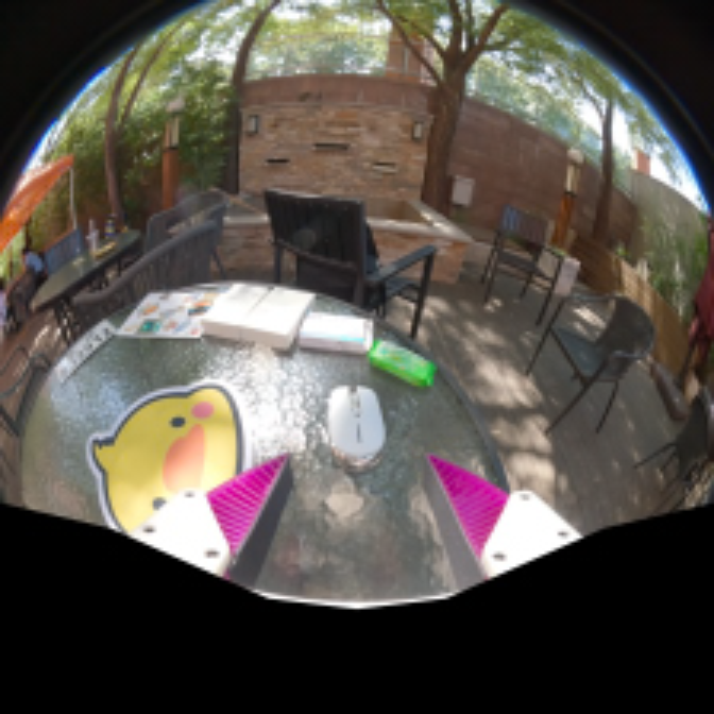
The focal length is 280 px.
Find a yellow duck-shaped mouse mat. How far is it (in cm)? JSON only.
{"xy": [167, 444], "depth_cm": 24.5}
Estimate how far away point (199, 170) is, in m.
2.494
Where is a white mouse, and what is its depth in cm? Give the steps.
Position in the image: (355, 419)
Endpoints: (329, 427), (384, 427)
Apparent span = 384 - 329 = 55 px
Physical span: about 5.6 cm
Depth = focal length * physical span / apparent span = 280 * 5.6 / 55 = 28.5 cm
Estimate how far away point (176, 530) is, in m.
0.066
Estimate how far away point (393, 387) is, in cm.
35.5
